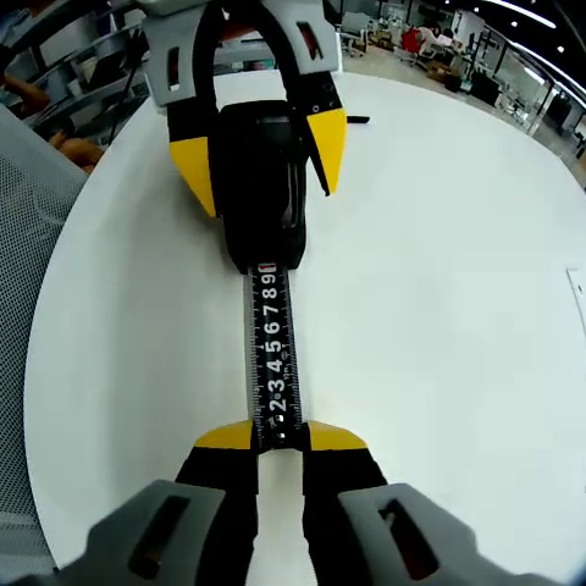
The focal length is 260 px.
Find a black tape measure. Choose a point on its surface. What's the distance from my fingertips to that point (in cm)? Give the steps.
Where the fingertips would meet: at (290, 420), depth ≈ 12.5 cm
Black tape measure: at (277, 421), depth ≈ 11.4 cm
Ahead = object depth − fingertip depth = 11.4 − 12.5 = -1.1 cm
Right of the fingertips ≈ -0.7 cm
Down from the fingertips ≈ -0.5 cm
Distance = √(ahead² + right² + down²) = √((-1.1)² + (-0.7)² + (-0.5)²) = 1.4 cm
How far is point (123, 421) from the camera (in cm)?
12.2
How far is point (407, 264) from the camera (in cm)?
16.2
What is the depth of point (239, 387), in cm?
13.2
